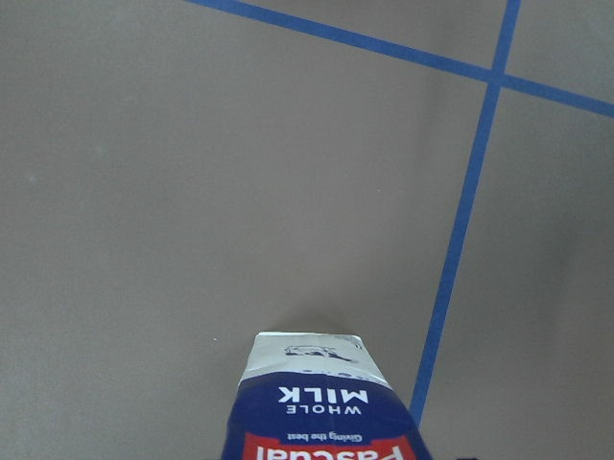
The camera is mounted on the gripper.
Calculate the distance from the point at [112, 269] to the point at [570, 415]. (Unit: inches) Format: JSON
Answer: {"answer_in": 13}
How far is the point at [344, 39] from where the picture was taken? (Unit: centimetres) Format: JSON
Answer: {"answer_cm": 32}
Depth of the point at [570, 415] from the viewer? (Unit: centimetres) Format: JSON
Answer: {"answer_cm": 32}
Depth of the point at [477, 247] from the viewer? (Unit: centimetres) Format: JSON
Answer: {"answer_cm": 32}
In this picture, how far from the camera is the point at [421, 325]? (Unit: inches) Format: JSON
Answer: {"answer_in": 13}
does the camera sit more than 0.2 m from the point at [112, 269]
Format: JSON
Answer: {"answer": true}
